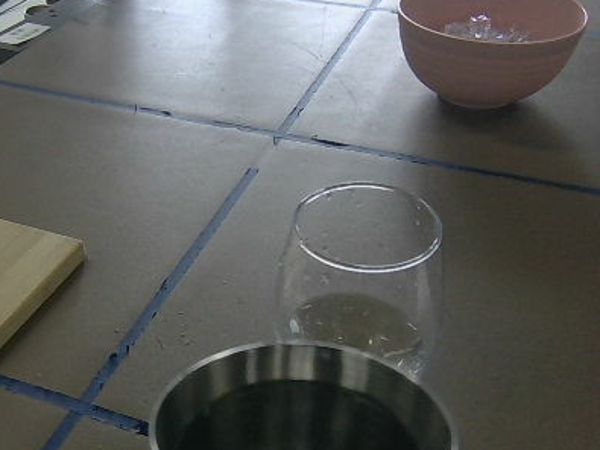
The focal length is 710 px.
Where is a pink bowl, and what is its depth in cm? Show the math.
Pixel: (473, 72)
Edge pixels: (401, 44), (576, 44)
Apparent span = 576 - 401 = 175 px
Actual span ~ 17.2 cm
Distance from the camera = focal length * actual span / apparent span = 710 * 17.2 / 175 = 69.8 cm
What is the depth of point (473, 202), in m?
0.646
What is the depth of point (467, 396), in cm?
47.5
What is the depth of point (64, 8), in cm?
117.8
